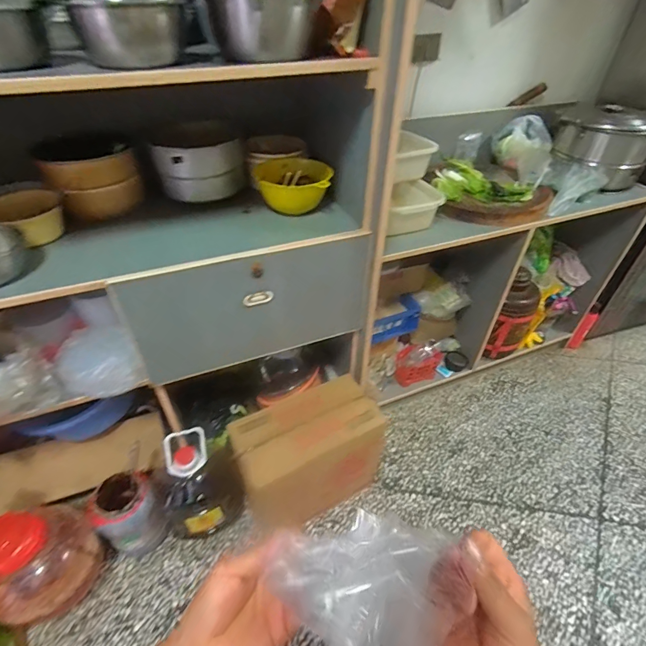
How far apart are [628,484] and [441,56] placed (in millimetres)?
1582

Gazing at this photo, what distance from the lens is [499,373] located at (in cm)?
169.6

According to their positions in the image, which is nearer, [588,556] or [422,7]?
[422,7]

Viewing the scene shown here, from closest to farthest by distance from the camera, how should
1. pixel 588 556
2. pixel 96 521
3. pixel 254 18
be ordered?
pixel 254 18, pixel 96 521, pixel 588 556

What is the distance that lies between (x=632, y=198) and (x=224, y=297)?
1.378m

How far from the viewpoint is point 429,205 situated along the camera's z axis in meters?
1.028

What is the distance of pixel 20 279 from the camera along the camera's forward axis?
706 millimetres

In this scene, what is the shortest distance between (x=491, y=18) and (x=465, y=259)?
2.437ft

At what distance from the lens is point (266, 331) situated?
3.194ft

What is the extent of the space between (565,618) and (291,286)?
4.020 ft

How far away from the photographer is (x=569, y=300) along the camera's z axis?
5.299 feet

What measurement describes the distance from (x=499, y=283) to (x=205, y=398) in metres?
1.080

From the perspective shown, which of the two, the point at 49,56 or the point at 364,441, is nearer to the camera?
the point at 49,56

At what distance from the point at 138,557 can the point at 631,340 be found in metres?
2.202

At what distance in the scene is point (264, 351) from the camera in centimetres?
101.3

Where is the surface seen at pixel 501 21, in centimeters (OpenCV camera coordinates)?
(55.0, -92.6, 115.3)

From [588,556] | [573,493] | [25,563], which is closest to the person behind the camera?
[25,563]

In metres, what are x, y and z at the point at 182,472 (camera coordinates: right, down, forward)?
(-0.387, 0.412, 1.031)

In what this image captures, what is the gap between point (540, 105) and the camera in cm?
139.9

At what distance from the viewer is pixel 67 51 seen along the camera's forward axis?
631 mm

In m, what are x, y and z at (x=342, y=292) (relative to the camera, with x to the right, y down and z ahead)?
(0.051, -0.080, 0.998)

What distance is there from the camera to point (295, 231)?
100.2cm
